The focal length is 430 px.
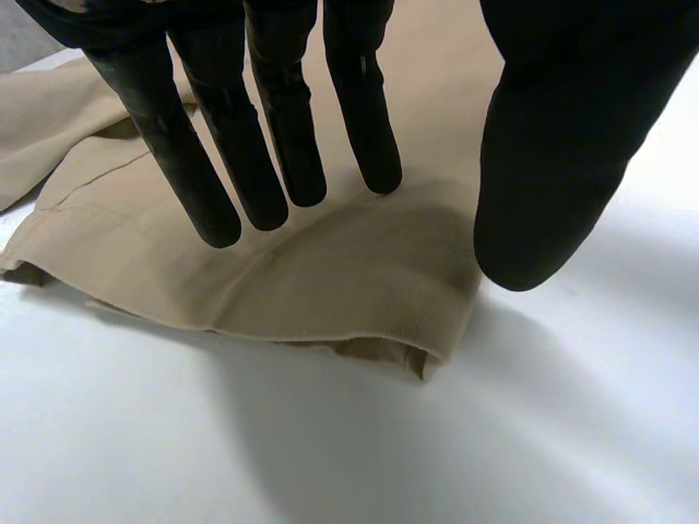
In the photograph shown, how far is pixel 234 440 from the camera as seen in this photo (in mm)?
209

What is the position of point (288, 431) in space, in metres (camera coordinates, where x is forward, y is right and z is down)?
(0.207, -0.030, 0.081)

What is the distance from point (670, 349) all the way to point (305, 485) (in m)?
0.184

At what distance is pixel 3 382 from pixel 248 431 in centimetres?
15.4

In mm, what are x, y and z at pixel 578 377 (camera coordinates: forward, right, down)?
(202, 108, 53)

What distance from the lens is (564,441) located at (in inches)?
7.34

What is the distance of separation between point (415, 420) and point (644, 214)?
0.607 feet

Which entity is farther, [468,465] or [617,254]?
[617,254]

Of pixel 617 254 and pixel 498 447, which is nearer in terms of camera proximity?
pixel 498 447

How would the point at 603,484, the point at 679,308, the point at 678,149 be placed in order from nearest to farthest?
the point at 603,484 → the point at 679,308 → the point at 678,149

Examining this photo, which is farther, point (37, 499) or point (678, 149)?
point (678, 149)

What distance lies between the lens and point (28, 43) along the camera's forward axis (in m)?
0.627

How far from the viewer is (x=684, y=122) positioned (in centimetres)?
29.5

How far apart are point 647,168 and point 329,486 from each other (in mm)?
270

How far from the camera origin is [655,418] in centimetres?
18.8

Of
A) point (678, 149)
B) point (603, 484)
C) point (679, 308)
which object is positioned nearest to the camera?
point (603, 484)

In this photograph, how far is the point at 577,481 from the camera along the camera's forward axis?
17.7cm

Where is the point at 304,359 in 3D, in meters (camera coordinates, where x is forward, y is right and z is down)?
(0.228, -0.025, 0.050)

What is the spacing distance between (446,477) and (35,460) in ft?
0.670

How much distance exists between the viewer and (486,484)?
18.0 centimetres

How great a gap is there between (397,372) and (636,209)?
6.98 inches

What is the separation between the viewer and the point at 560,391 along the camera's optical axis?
199mm

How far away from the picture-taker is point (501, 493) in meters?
0.177
